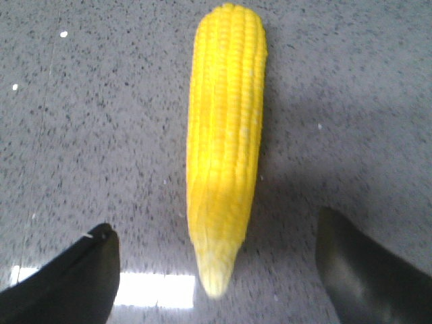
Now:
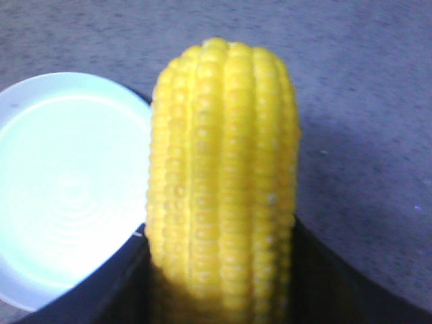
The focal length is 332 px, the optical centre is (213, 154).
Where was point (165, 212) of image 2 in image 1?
moved
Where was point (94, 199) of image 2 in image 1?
out of view
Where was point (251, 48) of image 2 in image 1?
moved
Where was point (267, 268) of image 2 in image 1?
moved
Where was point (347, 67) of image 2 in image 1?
[47, 18]
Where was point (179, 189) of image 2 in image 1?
moved
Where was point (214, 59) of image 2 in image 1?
moved
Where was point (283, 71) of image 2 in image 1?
moved
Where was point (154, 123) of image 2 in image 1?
moved
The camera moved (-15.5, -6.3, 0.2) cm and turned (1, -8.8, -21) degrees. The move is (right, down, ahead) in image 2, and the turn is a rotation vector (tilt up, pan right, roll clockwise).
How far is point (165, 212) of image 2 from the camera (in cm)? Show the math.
Same point in image 1: it moved, so can't triangulate
Depth ≈ 9.3 cm
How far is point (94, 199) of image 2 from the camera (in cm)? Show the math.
Same point in image 1: out of view, so can't triangulate
Depth ≈ 26.7 cm
